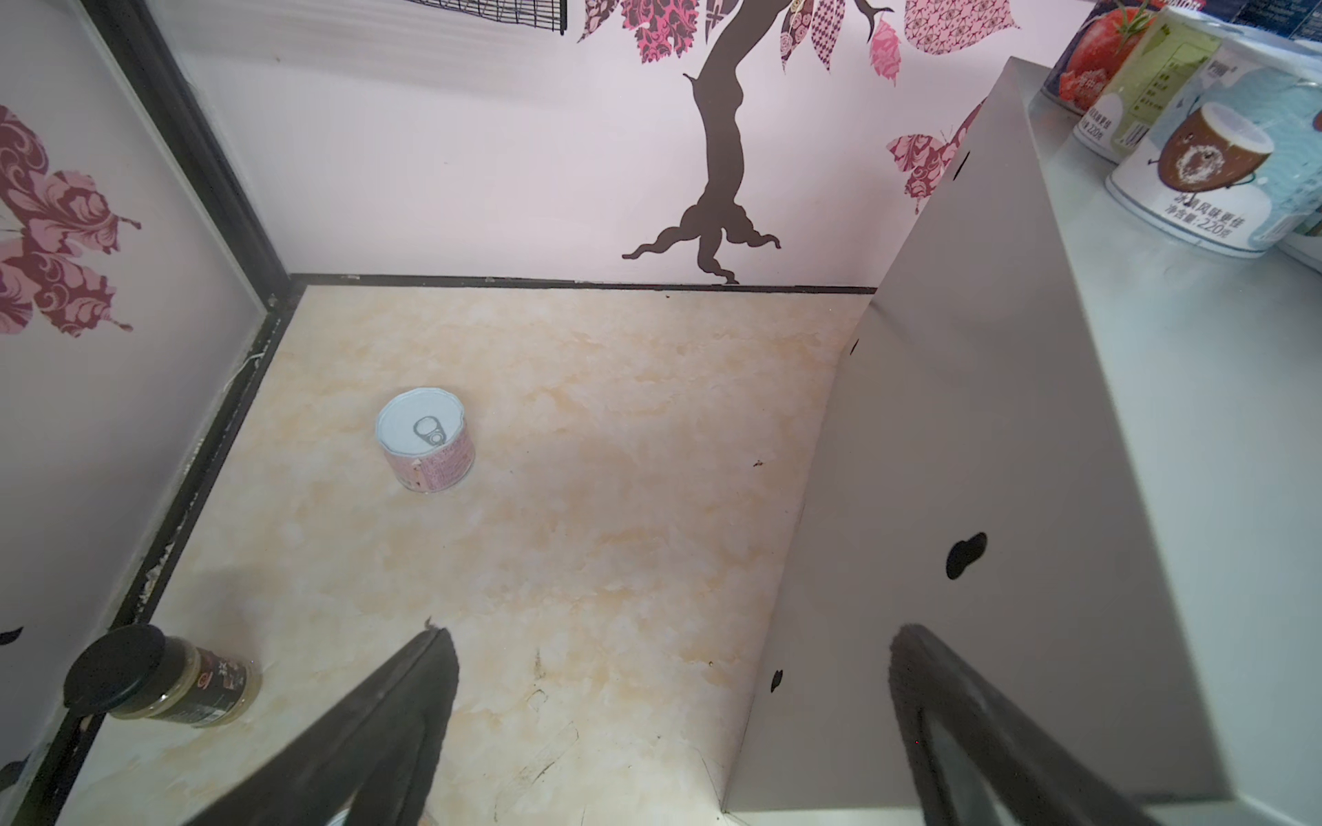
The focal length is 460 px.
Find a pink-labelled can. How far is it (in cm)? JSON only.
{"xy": [424, 440], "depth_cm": 41.5}
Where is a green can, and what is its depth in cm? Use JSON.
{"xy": [1181, 38], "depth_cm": 24.4}
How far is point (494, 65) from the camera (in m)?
0.503
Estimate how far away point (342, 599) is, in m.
0.382
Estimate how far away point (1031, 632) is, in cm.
12.5
